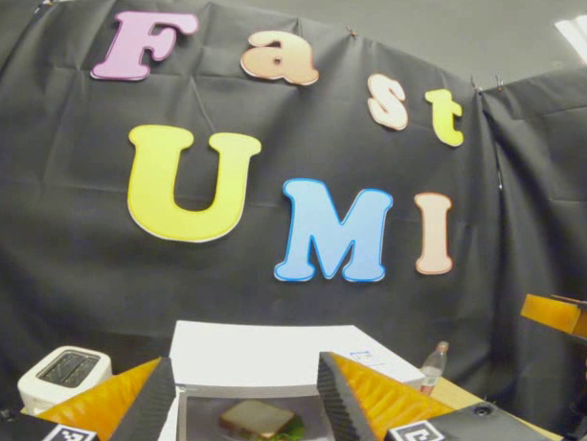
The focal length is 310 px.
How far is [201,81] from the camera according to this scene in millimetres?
797

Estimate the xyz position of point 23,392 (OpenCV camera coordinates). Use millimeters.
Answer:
(-418, 326, 266)

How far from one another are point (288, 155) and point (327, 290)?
18.18 inches

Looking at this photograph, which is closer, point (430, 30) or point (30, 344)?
point (30, 344)

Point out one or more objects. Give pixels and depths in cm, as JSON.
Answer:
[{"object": "open white box-shaped microwave oven", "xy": [257, 356], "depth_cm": 49.3}, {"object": "sandwich", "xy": [257, 420], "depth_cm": 50.9}]

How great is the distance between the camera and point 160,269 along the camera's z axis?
69.6 centimetres

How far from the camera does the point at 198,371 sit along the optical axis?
39.5cm

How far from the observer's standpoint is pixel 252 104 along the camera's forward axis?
85.0 centimetres

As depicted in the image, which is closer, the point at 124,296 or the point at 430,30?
the point at 124,296

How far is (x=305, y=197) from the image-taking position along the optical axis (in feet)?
2.885

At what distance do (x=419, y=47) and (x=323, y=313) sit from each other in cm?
180.7

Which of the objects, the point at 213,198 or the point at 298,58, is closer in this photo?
the point at 213,198

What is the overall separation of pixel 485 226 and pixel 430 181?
0.352 m

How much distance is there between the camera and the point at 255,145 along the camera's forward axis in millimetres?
836

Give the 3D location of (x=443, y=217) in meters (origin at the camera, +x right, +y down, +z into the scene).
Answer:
(0.573, -0.015, 1.061)

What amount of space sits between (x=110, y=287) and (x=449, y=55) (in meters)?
2.297

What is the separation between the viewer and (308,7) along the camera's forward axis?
1432 millimetres

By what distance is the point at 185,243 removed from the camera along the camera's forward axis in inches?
28.72
